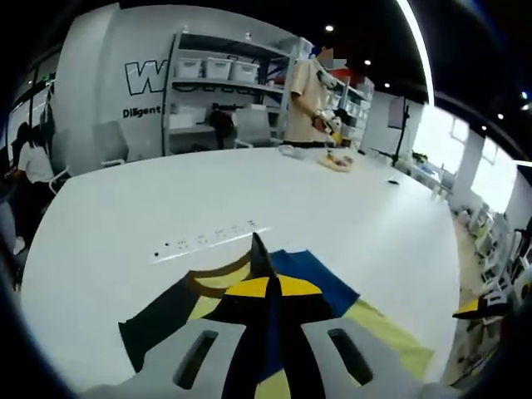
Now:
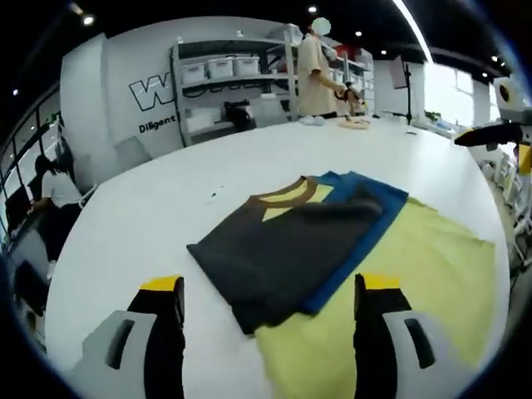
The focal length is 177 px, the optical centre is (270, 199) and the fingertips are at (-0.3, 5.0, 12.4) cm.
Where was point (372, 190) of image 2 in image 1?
[319, 288]
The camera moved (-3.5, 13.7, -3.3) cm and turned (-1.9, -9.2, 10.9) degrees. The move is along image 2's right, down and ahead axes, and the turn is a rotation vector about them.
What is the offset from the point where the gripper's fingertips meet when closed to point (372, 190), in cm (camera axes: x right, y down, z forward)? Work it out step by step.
Same point in image 1: (319, 288)
Lens distortion: too large to triangulate
Depth ≈ 28.7 cm
Right of the camera ≈ 19.0 cm
Down from the camera ≈ -1.6 cm
From the fingertips = (right, down, depth) − fingertips = (19.0, -1.6, 28.7) − (-0.3, 5.0, 12.4) = (19.3, -6.6, 16.3) cm
Between the fingers? no
